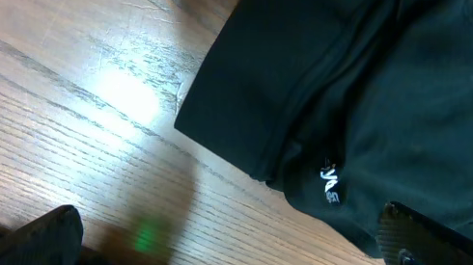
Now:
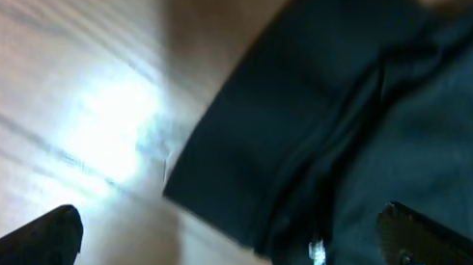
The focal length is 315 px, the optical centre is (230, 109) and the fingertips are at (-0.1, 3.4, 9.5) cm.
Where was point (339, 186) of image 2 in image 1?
[351, 115]
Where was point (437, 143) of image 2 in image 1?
[455, 65]
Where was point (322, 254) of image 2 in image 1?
[334, 177]
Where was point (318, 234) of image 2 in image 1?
[329, 160]
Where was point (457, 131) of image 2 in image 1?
out of view
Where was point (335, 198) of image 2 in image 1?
[347, 127]
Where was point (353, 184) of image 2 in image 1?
[366, 110]
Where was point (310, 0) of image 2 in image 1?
out of view
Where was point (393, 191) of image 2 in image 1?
[406, 119]
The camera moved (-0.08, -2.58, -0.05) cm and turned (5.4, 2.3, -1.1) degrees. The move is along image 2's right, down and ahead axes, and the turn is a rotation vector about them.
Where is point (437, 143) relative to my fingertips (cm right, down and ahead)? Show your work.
In image 1: (455, 65)
Lens distortion: small
Without the rotation = (455, 65) rotated by (-5.4, -2.3, 1.1) degrees = (435, 100)
Shift in y = 100 - 143 = -43 px
Pixels from centre = 100 - 109 = -9 px
Depth = (focal length * move down - pixels from centre * move ahead) / shift = (315 * (-2.58) - (-9) * (-0.05)) / (-43) = (-812.7 - 0.45) / (-43) = -813.15 / (-43) = 18.9 cm
Right of the camera ~ 12.6 cm
Down from the camera ~ 2.0 cm
Offset = (right, down, depth) - fingertips = (12.6, 2.0, 18.9) - (-0.1, 3.4, 9.5) = (12.7, -1.4, 9.4) cm
If I closed now, would that point be between the fingertips? no
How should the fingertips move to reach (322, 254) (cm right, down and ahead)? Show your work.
In image 1: (334, 177)
Lens distortion: small
Without the rotation = (334, 177) rotated by (-5.4, -2.3, 1.1) degrees = (321, 210)
Shift in y = 210 - 254 = -44 px
Pixels from centre = 210 - 109 = 101 px
Depth = (focal length * move down - pixels from centre * move ahead) / shift = (315 * (-2.58) - 101 * (-0.05)) / (-44) = (-812.7 - (-5.05)) / (-44) = -807.65 / (-44) = 18.4 cm
Right of the camera ~ 5.5 cm
Down from the camera ~ 8.6 cm
Offset = (right, down, depth) - fingertips = (5.5, 8.6, 18.4) - (-0.1, 3.4, 9.5) = (5.6, 5.2, 8.9) cm
If I closed now, would that point be between the fingertips? no
